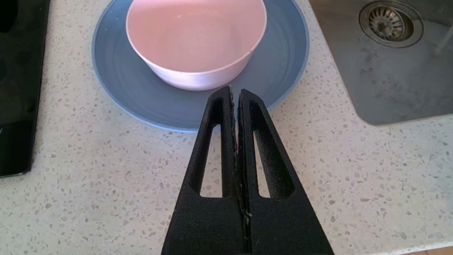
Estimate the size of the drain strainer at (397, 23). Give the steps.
Physical span ≈ 10.9 cm
Edge pixels: (360, 23), (422, 23)
Span in pixels = 422 - 360 = 62 px
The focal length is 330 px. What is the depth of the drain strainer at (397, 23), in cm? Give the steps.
Distance = focal length * physical span / span in pixels = 330 * 10.9 / 62 = 58.0 cm
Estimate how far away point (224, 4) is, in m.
0.298
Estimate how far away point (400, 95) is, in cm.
52.1
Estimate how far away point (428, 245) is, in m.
0.240
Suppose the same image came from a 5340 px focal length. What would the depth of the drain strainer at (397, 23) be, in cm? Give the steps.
Distance = focal length * physical span / span in pixels = 5340 * 10.9 / 62 = 938.8 cm
